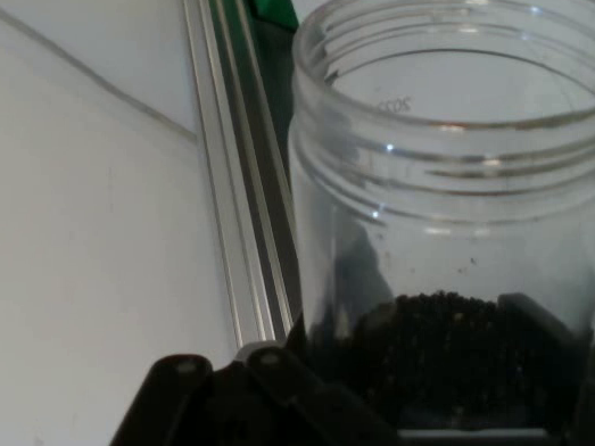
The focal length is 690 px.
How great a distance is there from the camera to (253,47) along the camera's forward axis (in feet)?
2.407

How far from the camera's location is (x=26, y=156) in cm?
59.0

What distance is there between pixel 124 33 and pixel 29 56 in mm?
128

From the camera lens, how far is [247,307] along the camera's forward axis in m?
0.529

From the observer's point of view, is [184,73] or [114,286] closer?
[114,286]

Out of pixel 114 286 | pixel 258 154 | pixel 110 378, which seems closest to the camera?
pixel 110 378

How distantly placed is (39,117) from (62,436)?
29.3cm

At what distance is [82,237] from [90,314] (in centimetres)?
7.2

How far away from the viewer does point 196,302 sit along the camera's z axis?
1.957 ft

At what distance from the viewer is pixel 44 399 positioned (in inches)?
18.85

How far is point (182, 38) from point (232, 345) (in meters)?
0.401

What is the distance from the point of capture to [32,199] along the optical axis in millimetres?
568

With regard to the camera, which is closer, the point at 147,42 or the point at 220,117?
the point at 220,117

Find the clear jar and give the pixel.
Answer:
[460, 204]

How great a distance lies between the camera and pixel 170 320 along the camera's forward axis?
572 millimetres

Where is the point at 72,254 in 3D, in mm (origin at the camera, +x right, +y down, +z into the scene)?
(-183, 25, 559)

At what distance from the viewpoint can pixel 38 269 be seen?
0.535 meters

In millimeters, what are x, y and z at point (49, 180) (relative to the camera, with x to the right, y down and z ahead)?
(-212, -37, 588)
